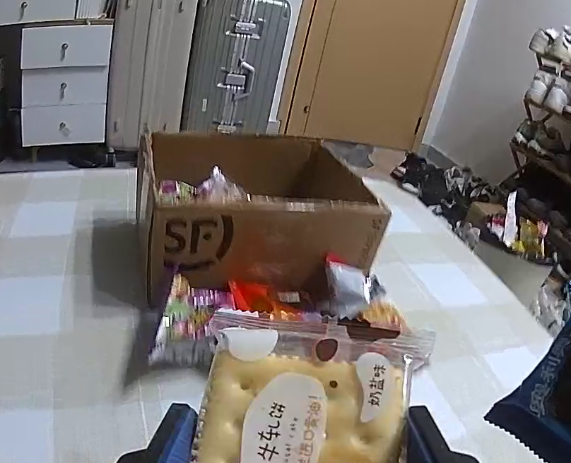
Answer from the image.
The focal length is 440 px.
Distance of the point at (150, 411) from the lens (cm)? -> 26.8 centimeters
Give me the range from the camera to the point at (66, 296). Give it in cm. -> 34.9 centimeters
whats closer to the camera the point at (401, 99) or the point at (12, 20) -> The point at (12, 20)
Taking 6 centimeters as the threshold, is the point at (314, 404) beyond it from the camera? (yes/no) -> Yes
